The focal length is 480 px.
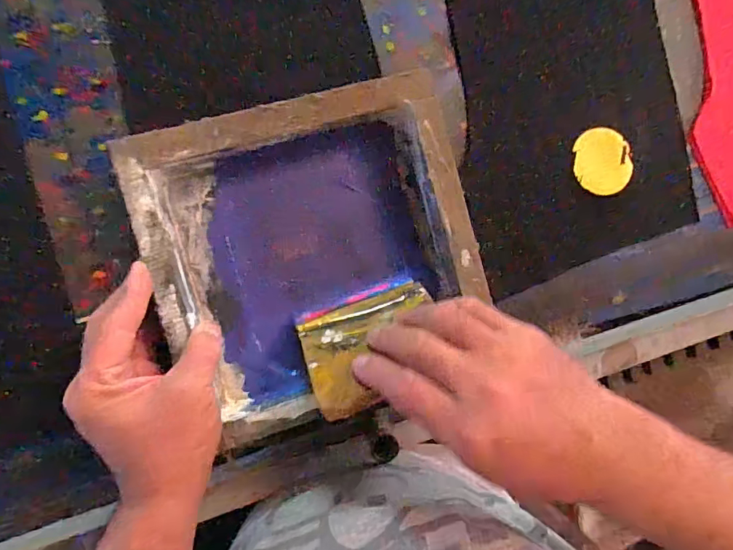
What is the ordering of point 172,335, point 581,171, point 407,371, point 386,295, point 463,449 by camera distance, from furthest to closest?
1. point 581,171
2. point 386,295
3. point 172,335
4. point 407,371
5. point 463,449

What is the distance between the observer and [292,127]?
0.359 metres

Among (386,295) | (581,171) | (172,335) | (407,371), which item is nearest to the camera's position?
(407,371)

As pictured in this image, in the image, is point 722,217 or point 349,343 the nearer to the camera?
point 349,343

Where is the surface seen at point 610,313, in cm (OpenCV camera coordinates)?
(23.6, 3.8, 46.2)

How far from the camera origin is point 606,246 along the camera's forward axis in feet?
1.489

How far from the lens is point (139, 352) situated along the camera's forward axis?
1.187 ft

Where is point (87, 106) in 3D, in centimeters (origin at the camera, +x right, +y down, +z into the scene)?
(-21.9, -13.2, 37.5)

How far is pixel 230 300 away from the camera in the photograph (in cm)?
39.1

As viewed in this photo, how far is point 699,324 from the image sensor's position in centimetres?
48.8

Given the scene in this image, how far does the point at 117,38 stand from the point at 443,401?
14.66 inches

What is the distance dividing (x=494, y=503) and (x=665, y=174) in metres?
0.335

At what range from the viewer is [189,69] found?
0.395 m

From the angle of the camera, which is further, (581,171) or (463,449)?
(581,171)

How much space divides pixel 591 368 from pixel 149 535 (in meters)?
0.393

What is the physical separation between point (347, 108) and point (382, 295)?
148mm

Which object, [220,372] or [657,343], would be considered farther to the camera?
[657,343]

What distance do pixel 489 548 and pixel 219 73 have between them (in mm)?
401

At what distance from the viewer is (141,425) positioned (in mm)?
296

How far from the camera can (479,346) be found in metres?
0.274

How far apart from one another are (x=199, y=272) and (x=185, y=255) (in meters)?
0.017

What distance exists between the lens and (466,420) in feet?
0.843

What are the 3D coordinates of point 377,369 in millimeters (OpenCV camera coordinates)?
(7, 60, 302)
